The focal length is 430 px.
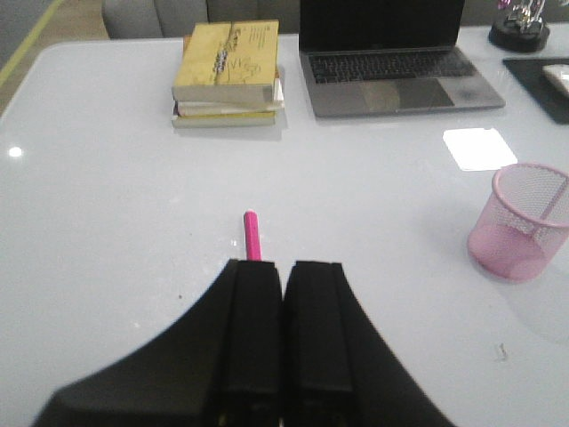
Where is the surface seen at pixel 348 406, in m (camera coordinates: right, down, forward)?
(0.010, 0.034, 0.071)

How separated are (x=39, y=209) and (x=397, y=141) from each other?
1.580 ft

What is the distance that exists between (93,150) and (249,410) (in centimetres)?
61.2

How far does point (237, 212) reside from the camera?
20.96 inches

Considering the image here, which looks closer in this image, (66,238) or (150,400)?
(150,400)

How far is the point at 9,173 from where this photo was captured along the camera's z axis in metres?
0.58

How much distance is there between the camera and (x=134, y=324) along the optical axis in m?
0.43

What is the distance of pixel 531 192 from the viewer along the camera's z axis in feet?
1.51

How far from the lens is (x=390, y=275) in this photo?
0.47 m

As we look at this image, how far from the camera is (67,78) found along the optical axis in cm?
75.0

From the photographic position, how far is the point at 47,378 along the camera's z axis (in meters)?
0.39

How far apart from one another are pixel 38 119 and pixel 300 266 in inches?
26.94

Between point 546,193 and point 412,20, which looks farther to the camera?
point 412,20

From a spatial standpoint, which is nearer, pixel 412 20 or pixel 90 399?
pixel 90 399

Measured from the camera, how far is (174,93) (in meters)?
0.62

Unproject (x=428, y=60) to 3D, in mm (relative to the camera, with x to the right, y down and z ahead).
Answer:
(256, -236, 781)

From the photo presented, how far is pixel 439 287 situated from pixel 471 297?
0.104 feet

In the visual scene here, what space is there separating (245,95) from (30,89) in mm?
380

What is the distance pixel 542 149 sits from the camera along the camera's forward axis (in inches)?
24.32

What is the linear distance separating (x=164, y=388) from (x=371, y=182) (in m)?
0.52

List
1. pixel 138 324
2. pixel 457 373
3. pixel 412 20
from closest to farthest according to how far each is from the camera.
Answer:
pixel 457 373, pixel 138 324, pixel 412 20

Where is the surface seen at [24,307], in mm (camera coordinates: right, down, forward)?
(-262, 114, 442)

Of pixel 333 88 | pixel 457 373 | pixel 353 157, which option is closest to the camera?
pixel 457 373
